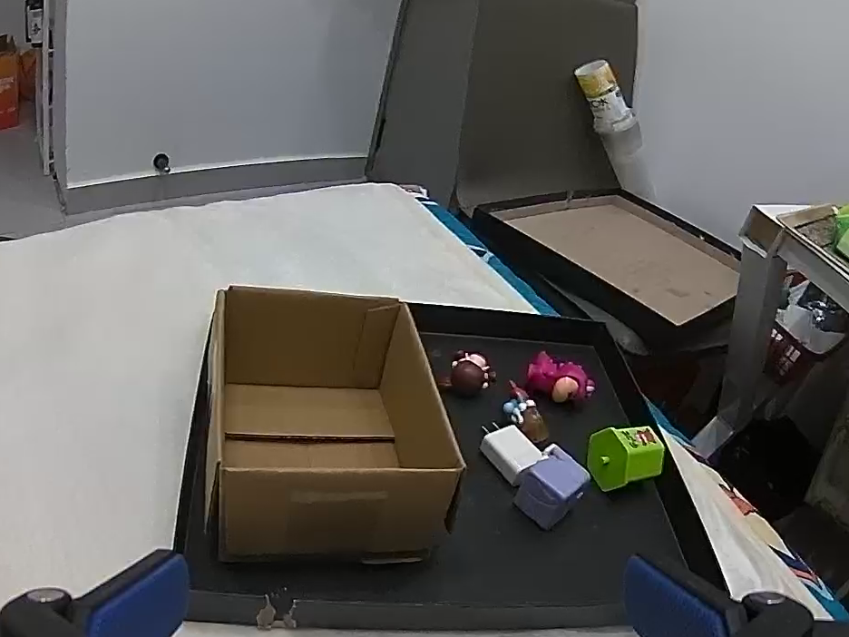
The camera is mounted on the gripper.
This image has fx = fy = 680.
Toward the lilac cube at pixel (553, 484), how far does the green cube at pixel (619, 455) need to go in each camera direction: left/right, up/down, forward/back? I need it in centimeters. Roughly is fine.
Answer:
left 7, then down 2, then back 4
Quick one: the lilac cube at pixel (553, 484) wider than 7cm?
Answer:
No
Which vertical direction in the frame gets the black tray at pixel (503, 573) over to the green cube at pixel (619, 455)?
Answer:
up
